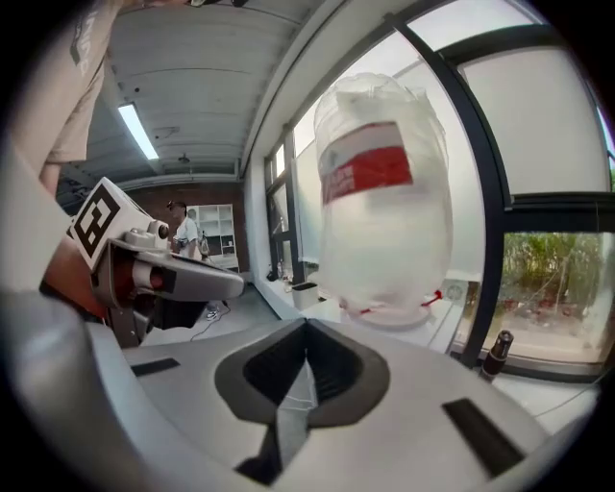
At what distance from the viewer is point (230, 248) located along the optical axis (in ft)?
9.70

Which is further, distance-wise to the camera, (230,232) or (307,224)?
(230,232)

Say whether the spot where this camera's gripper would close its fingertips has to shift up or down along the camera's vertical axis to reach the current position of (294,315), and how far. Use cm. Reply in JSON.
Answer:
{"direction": "down", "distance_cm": 58.8}

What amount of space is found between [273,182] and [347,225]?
256.9 cm

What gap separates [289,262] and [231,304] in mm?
1289

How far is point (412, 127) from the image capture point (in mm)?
147

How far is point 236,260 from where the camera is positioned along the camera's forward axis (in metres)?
2.81

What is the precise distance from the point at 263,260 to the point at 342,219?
2482 millimetres

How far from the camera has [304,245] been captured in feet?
5.74

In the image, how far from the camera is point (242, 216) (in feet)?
10.35

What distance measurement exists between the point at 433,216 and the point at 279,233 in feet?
7.25

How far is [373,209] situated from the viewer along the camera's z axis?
0.18m

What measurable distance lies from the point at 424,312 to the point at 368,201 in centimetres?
24.1

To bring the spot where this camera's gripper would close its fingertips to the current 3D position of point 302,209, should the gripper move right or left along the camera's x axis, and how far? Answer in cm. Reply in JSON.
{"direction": "left", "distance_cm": 7.9}

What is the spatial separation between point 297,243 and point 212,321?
1.62m

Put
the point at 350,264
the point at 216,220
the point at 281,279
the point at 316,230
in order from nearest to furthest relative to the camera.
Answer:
the point at 350,264, the point at 316,230, the point at 281,279, the point at 216,220

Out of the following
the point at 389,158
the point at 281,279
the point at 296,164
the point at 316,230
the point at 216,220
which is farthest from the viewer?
the point at 216,220

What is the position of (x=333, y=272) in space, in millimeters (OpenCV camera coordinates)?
(42, 44, 245)

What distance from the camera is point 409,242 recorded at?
167 mm

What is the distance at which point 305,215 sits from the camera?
5.427 ft

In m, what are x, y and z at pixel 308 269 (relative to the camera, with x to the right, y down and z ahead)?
(-0.007, 0.279, 1.779)

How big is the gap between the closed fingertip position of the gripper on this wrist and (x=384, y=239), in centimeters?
14.5

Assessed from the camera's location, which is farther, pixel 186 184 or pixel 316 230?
pixel 186 184

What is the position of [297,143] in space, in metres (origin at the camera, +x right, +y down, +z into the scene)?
(-0.157, -1.346, 1.656)

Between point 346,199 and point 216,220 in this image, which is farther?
point 216,220

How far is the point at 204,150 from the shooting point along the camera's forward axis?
84.58 inches

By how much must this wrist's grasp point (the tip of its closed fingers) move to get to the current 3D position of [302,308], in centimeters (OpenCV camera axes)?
(-5.8, 49.9, 113.0)
